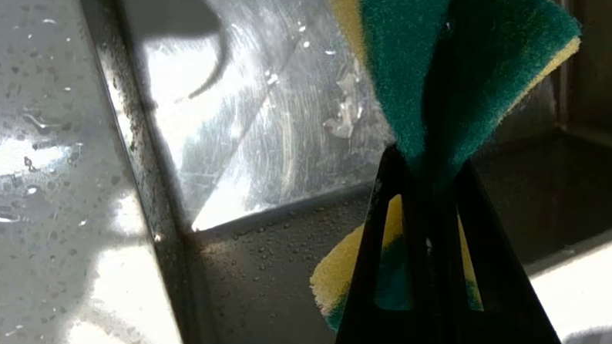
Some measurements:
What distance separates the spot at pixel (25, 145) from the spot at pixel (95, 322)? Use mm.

88 mm

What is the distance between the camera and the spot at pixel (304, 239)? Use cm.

45.9 cm

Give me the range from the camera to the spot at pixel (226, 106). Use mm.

468 mm

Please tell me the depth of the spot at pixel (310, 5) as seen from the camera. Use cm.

47.2 cm

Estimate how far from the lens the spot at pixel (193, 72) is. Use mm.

452 mm

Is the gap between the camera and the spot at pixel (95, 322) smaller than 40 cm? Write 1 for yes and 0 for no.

1

